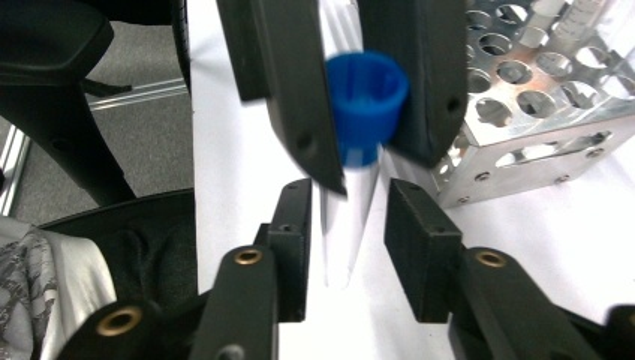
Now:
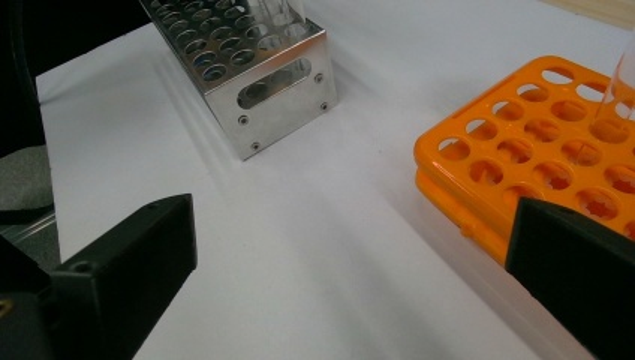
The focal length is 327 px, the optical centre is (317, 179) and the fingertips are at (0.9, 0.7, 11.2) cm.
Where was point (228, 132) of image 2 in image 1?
[456, 184]
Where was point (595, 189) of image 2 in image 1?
out of view
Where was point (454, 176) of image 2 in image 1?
out of view
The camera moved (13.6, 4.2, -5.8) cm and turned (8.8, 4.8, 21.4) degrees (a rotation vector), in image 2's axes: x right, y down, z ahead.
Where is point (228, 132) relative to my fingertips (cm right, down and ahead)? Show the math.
Match in image 1: (456, 184)
Lens distortion: small
Corrected for the turn = (456, 184) rotated by (-8.8, -4.8, -21.4) degrees = (427, 188)
Shift in x = 427 − 228 = 199 px
Pixels from centre = 427 − 317 = 110 px
Depth = (focal length × move right − pixels from centre × move ahead) / shift = (327 × 13.6 − 110 × (-5.8)) / 199 = (4447.2 − (-638)) / 199 = 5085.2 / 199 = 25.6 cm
Right of the camera = (x − centre x) × depth / focal length = (228 − 317) × 25.6 / 327 = -7.0 cm
Down from the camera = (y − centre y) × depth / focal length = (132 − 179) × 25.6 / 327 = -3.7 cm
From the fingertips = (right, down, depth) − fingertips = (-7.0, -3.7, 25.6) − (0.9, 0.7, 11.2) = (-7.9, -4.4, 14.4) cm
Between the fingers? no
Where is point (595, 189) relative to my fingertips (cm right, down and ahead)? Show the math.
Match in image 1: out of view, so can't triangulate
Depth by eye ≈ 16.0 cm
Right of the camera ≈ 13.8 cm
Down from the camera ≈ 0.5 cm
From the fingertips = (right, down, depth) − fingertips = (13.8, 0.5, 16.0) − (0.9, 0.7, 11.2) = (12.9, -0.2, 4.8) cm
Between the fingers? no
